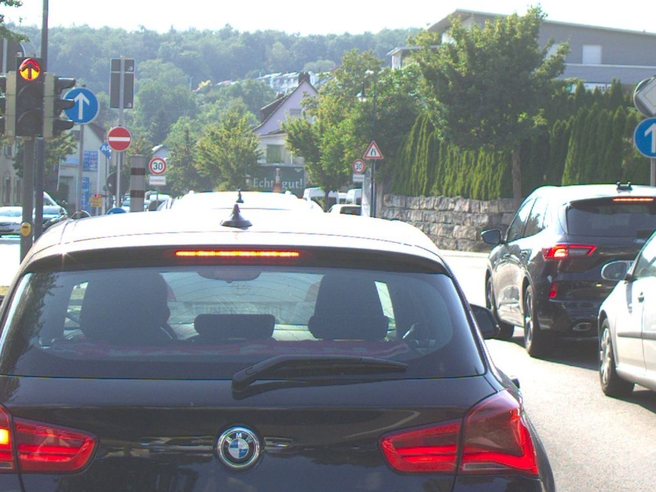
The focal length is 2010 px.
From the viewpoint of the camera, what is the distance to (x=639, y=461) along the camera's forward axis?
11.7 metres

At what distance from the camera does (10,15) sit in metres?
16.7

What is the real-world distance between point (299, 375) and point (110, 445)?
497 mm

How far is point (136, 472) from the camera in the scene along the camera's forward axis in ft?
15.8

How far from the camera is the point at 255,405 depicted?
491 cm

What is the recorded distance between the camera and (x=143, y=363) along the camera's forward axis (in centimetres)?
532

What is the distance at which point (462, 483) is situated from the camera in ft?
16.5

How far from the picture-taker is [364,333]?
17.8 ft

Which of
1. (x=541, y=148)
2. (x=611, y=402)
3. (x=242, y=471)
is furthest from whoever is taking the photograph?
(x=541, y=148)

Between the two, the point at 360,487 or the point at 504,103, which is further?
the point at 504,103

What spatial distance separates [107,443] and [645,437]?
26.9ft

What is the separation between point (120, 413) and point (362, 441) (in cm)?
60

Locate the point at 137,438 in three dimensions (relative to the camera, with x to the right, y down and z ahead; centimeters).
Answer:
(-46, 46, 487)

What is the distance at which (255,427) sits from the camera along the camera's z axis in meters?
4.88

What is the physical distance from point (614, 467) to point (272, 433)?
6845 mm

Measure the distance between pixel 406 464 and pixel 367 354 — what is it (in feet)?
1.62

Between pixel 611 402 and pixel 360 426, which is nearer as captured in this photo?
pixel 360 426

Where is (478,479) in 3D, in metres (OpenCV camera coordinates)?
(0.37, 0.57, 4.99)

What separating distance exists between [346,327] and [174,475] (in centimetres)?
126

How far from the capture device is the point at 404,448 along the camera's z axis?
491 cm

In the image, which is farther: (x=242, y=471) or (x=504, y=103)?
(x=504, y=103)

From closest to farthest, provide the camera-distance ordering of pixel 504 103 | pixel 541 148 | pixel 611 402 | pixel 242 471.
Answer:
1. pixel 242 471
2. pixel 611 402
3. pixel 504 103
4. pixel 541 148

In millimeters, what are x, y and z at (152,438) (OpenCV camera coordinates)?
(-425, 465, 4889)
